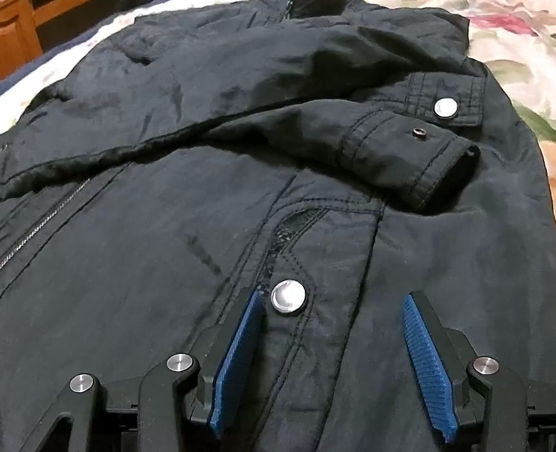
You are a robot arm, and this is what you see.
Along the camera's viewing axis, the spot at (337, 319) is 4.6 inches out.
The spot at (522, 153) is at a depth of 6.1 inches.
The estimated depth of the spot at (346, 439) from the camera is 3.6 inches.
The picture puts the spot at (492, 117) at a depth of 6.9 inches.
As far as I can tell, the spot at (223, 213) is 6.3 inches from the camera.
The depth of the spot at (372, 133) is 6.4 inches.
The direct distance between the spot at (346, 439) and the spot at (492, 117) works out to 7.6 inches.
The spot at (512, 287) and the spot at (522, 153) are 3.6 inches apart.
